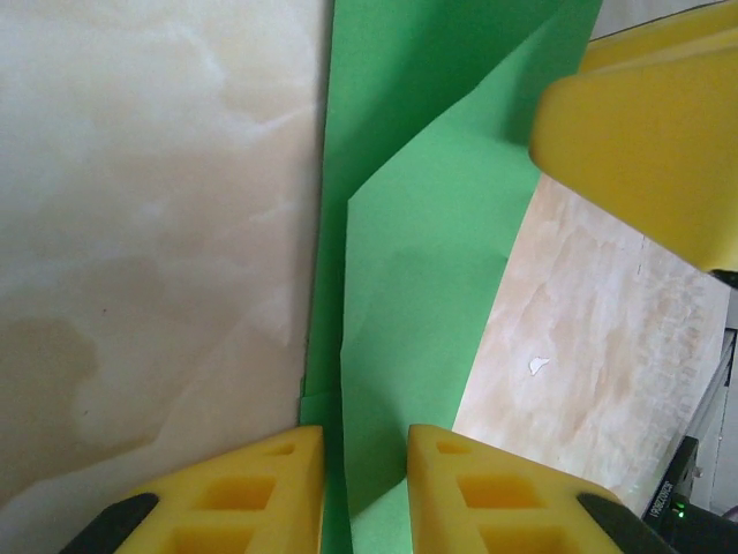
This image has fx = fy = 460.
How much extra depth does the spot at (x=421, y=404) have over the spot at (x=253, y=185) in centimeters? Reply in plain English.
2.9 cm farther.
